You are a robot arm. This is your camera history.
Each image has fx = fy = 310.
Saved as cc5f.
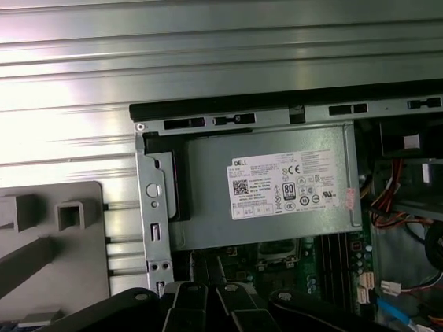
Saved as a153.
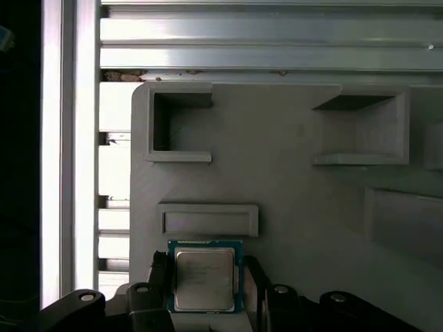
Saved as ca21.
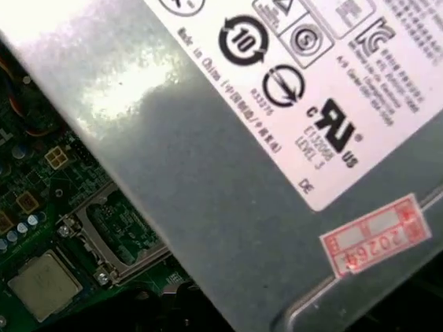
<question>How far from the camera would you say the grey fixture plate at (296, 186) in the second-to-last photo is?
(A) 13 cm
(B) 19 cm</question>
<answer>B</answer>
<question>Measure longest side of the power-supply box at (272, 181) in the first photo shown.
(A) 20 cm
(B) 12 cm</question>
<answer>B</answer>
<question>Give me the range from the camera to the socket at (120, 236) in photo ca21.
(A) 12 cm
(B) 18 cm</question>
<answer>B</answer>
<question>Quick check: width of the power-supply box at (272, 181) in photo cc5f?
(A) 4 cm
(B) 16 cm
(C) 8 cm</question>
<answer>C</answer>
